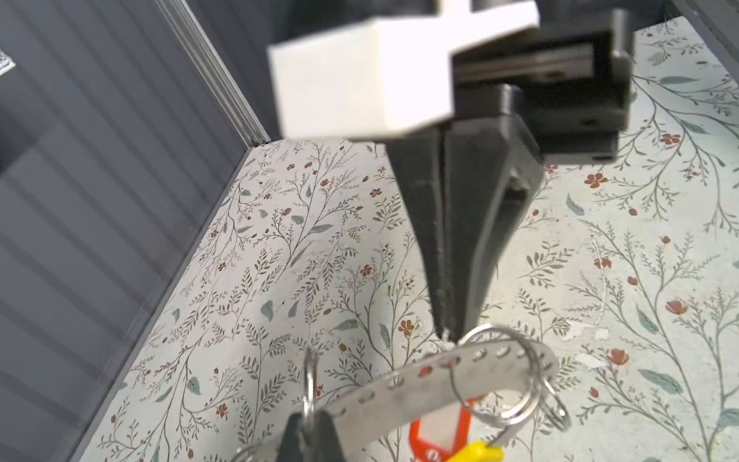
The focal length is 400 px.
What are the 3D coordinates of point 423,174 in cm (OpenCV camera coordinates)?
(1.8, -2.0, 14.9)

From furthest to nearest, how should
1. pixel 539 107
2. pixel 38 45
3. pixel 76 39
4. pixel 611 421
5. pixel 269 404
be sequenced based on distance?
pixel 76 39 → pixel 38 45 → pixel 269 404 → pixel 611 421 → pixel 539 107

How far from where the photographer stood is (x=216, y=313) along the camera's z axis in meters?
0.527

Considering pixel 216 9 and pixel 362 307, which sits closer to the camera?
pixel 362 307

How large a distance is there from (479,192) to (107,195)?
601 mm

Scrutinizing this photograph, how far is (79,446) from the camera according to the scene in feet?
1.559

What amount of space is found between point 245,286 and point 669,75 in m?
0.561

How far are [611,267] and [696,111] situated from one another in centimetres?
20.2

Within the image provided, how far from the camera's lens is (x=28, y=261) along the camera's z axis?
44.7 centimetres

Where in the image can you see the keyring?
(498, 380)

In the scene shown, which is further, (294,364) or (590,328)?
(294,364)

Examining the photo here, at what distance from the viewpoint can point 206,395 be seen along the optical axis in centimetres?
44.4

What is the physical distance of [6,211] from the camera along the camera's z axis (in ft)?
1.401

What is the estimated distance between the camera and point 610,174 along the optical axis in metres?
0.442

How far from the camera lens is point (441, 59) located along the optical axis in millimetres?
89

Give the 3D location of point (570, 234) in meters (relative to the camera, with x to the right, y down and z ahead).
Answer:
(0.184, 0.002, 0.414)

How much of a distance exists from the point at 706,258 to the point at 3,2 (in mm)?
794

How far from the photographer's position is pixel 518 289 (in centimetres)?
39.5
